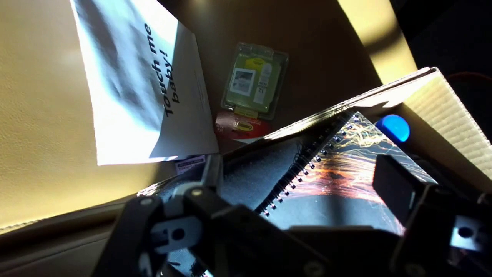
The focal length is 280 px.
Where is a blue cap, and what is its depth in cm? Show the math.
Location: (396, 128)
Edge pixels: (383, 117), (408, 138)
Apparent size = sqrt((408 - 383)**2 + (138 - 117)**2) = 33 px
Actual size ~ 3.2 cm
Depth = focal length * actual size / apparent size = 280 * 3.2 / 33 = 27.2 cm
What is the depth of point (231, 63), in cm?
54.6
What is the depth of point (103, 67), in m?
0.26
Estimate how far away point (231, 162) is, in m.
0.26
